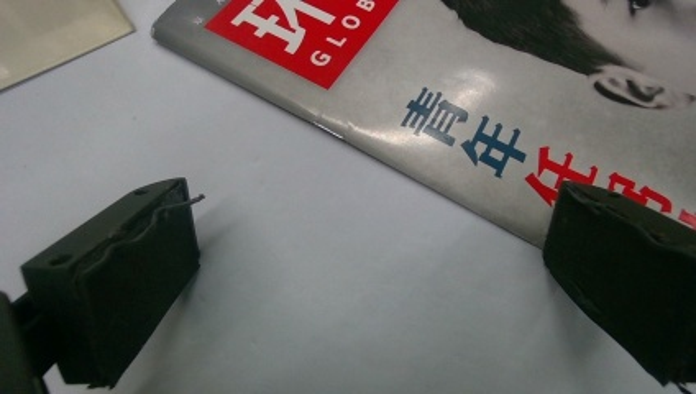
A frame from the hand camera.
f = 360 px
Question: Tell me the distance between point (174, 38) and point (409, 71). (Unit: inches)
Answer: roughly 3.1 in

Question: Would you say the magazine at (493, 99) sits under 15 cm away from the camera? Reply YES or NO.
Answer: YES

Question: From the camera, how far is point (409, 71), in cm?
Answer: Maybe 11.3 cm.

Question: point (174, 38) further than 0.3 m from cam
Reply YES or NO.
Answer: NO

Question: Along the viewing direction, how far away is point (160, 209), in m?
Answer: 0.070 m, roughly.

